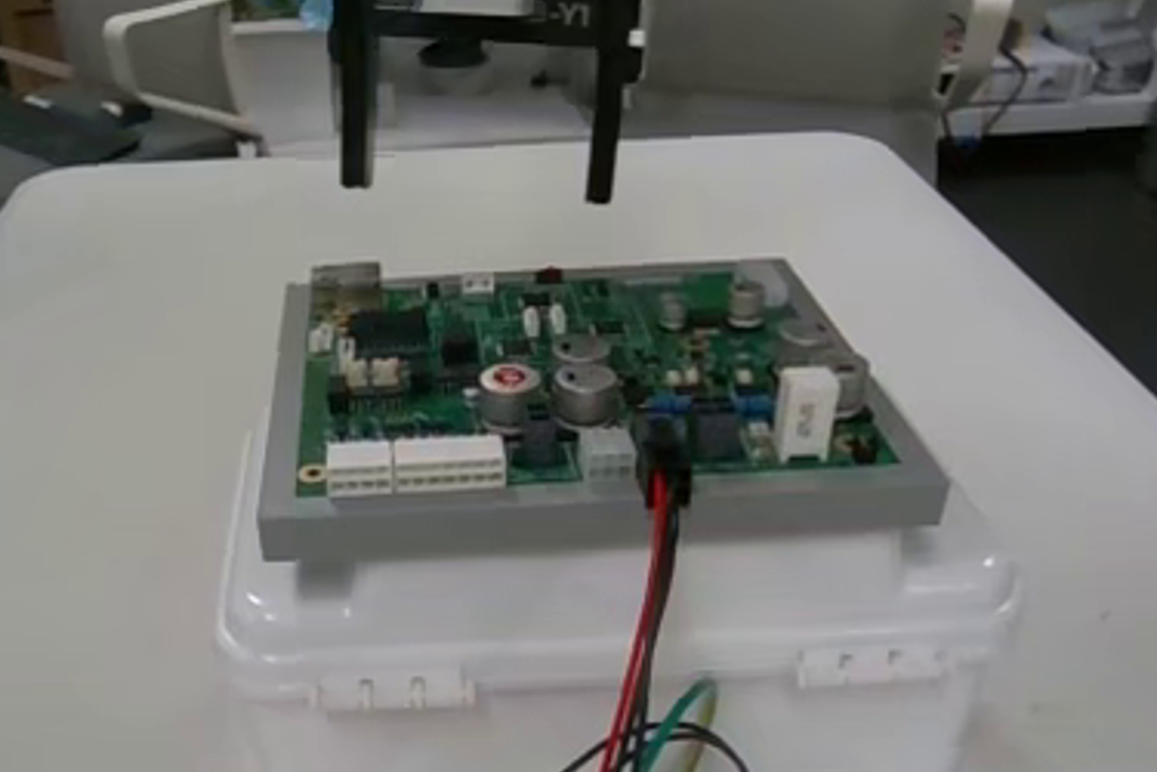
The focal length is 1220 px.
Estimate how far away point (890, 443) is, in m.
0.36
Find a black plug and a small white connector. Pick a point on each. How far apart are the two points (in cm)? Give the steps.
Black plug: pixel (658, 443), depth ≈ 33.7 cm
Small white connector: pixel (445, 464), depth ≈ 34.6 cm
Difference in the image plane ≈ 5.9 cm
Depth difference = 34.6 − 33.7 = 0.9 cm
Distance = √(difference in the image plane² + depth difference²) = √(5.9² + 0.9²) = 6.0 cm
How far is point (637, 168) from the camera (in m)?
1.05
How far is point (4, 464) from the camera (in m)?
0.67
